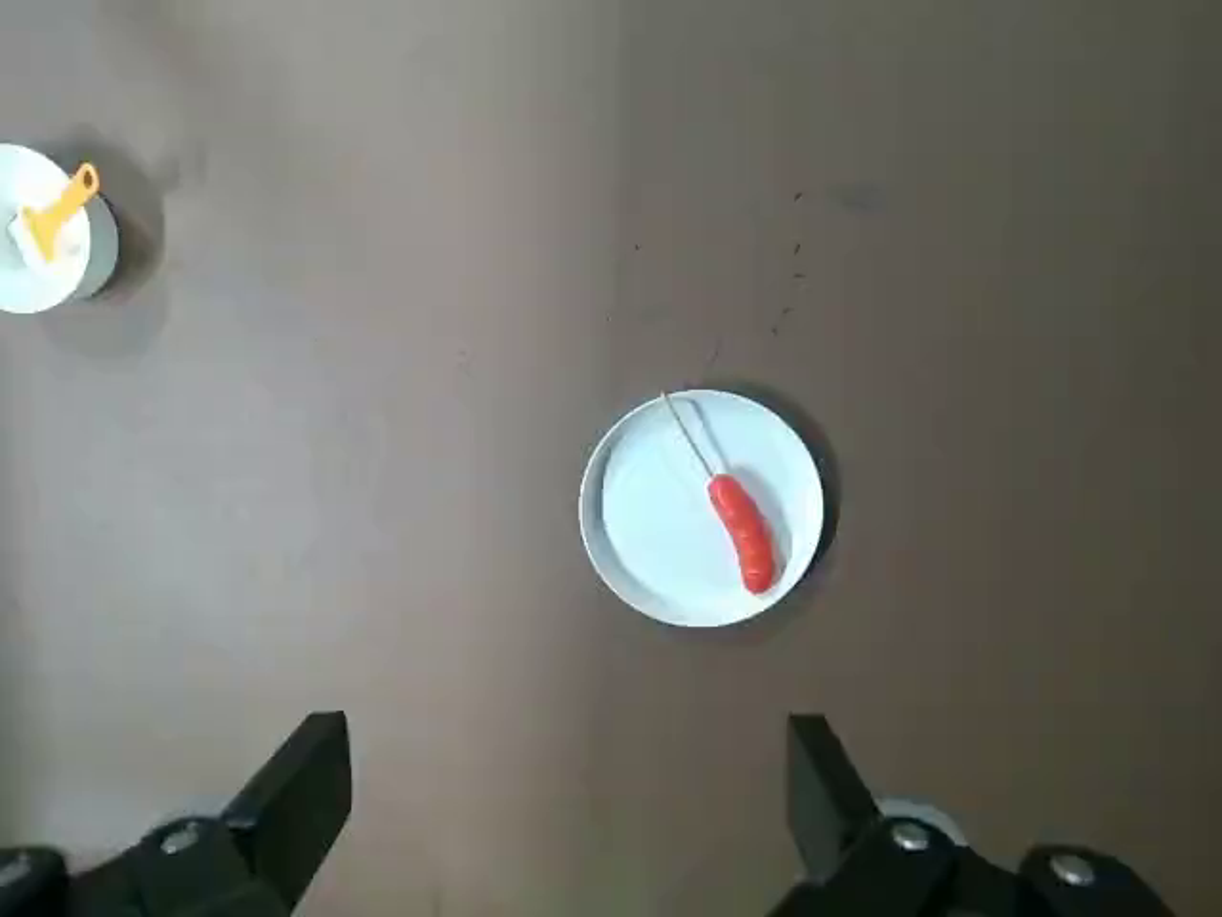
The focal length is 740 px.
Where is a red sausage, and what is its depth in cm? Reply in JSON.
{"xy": [736, 507], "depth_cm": 54.5}
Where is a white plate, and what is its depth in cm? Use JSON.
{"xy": [655, 539], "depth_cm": 57.8}
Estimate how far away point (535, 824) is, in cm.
63.0
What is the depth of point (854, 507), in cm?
56.4
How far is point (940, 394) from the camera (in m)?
0.55
